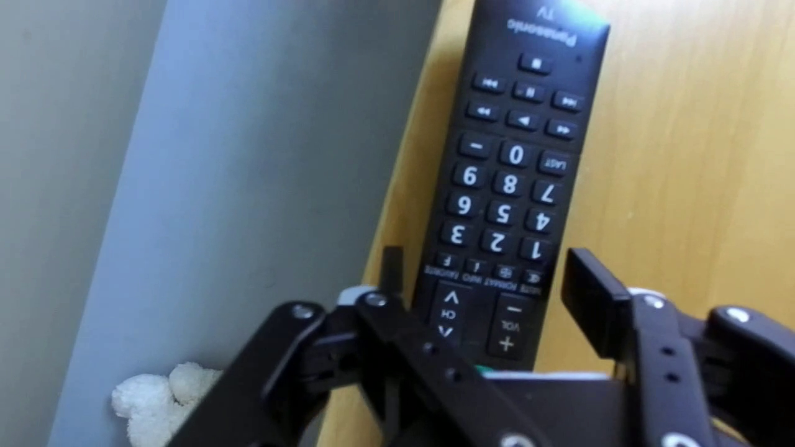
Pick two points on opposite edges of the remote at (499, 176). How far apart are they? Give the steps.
Actual size ≈ 4.9 cm
Opposite edges: (441, 163), (572, 193)
Size in pixels = √((572 - 441)² + (193 - 163)²) = 134 px
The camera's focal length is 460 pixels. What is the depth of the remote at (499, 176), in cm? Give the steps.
Depth = focal length × actual size / size in pixels = 460 × 4.9 / 134 = 16.8 cm
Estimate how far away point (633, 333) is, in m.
0.101
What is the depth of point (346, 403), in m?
0.194
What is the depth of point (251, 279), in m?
0.413
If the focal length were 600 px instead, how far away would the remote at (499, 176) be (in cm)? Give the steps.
Depth = focal length × actual size / size in pixels = 600 × 4.9 / 134 = 21.9 cm
